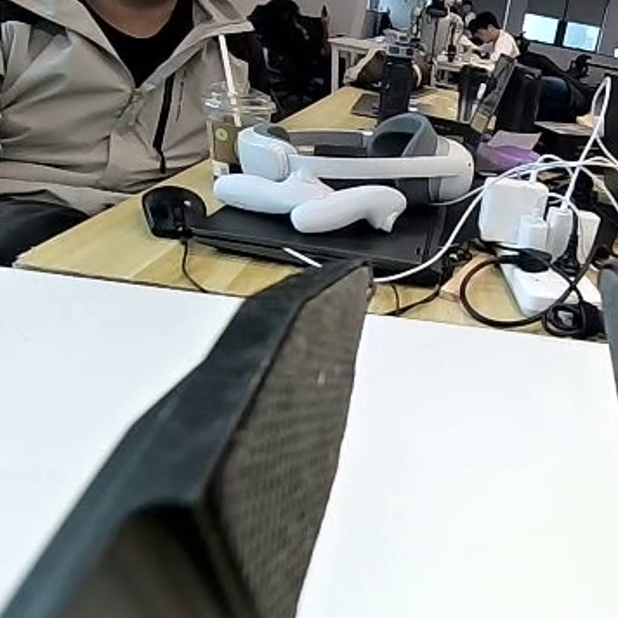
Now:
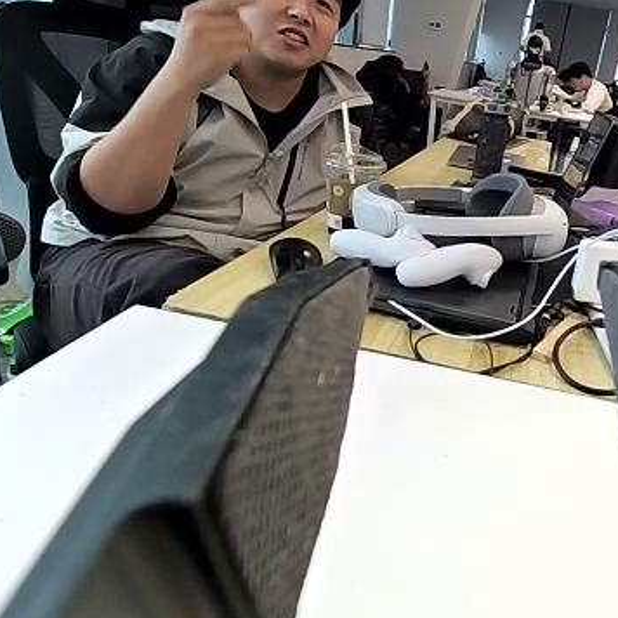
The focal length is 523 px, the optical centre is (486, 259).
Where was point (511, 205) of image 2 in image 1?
[413, 146]
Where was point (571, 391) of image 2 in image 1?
[479, 326]
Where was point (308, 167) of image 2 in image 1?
[186, 106]
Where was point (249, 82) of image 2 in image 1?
[105, 8]
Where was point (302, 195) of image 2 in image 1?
[183, 138]
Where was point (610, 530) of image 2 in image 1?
[516, 447]
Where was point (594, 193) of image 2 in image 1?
[501, 138]
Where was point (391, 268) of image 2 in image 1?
[285, 214]
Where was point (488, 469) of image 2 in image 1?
[394, 404]
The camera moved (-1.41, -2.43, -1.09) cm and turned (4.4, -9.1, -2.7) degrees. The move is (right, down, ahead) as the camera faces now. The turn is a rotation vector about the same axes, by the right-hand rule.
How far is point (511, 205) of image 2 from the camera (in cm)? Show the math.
Same point in image 1: (413, 146)
Lens distortion: small
Without the rotation = (413, 146) rotated by (-4.4, 9.1, 2.7) degrees = (501, 187)
Disparity in y = 187 - 205 = -18 px
Pixels from centre = 187 - 259 = -72 px
Depth = (focal length * move down - pixels from centre * move ahead) / disparity = (523 * (-2.43) - (-72) * (-1.09)) / (-18) = (-1270.89 - 78.48) / (-18) = -1349.37 / (-18) = 75.0 cm
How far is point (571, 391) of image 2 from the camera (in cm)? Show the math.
Same point in image 1: (479, 326)
Lens distortion: small
Without the rotation = (479, 326) rotated by (-4.4, 9.1, 2.7) degrees = (559, 370)
Disparity in y = 370 - 391 = -21 px
Pixels from centre = 370 - 259 = 111 px
Depth = (focal length * move down - pixels from centre * move ahead) / disparity = (523 * (-2.43) - 111 * (-1.09)) / (-21) = (-1270.89 - (-120.99)) / (-21) = -1149.9 / (-21) = 54.8 cm
